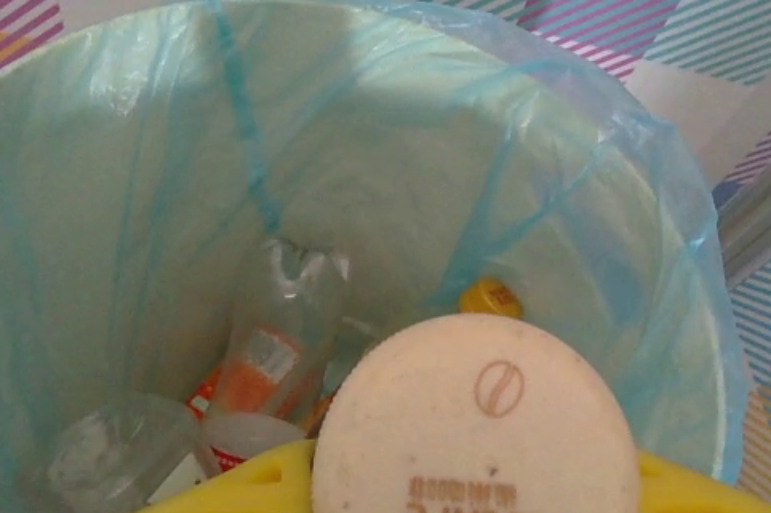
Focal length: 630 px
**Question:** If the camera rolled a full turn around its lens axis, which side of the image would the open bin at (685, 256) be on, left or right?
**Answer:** right

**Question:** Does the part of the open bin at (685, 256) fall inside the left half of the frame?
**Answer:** no

